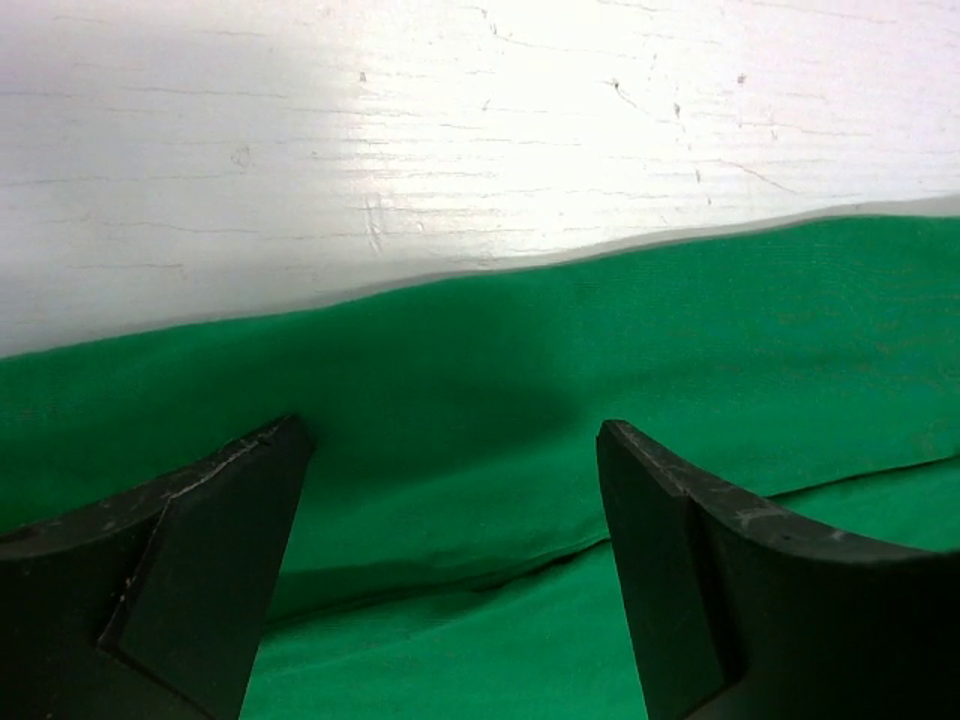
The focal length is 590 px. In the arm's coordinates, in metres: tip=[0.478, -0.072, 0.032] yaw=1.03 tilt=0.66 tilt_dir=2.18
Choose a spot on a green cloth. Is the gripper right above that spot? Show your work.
Green cloth: at (788, 359)
Going straight down, the gripper lands at: (438, 419)
Error right in the picture ≈ 0.115 m
Error up in the picture ≈ 0.007 m
Picture right, in the arm's axes = (cos(yaw), sin(yaw)) = (cos(1.03), sin(1.03)) = (0.515, 0.857)
Picture up, in the arm's axes = (-sin(yaw), cos(yaw)) = (-0.857, 0.515)
Move = error right × picture right + error up × picture up = 0.115 × (0.515, 0.857) + 0.007 × (-0.857, 0.515) = (0.053, 0.102) m
New position = tip + move = (0.478, -0.072) + (0.053, 0.102) = (0.531, 0.030) m
Length of the move = √(0.053² + 0.102²) = 0.115 m
Lined up (within 0.02 m)? 0.115 ≥ 0.02, so no
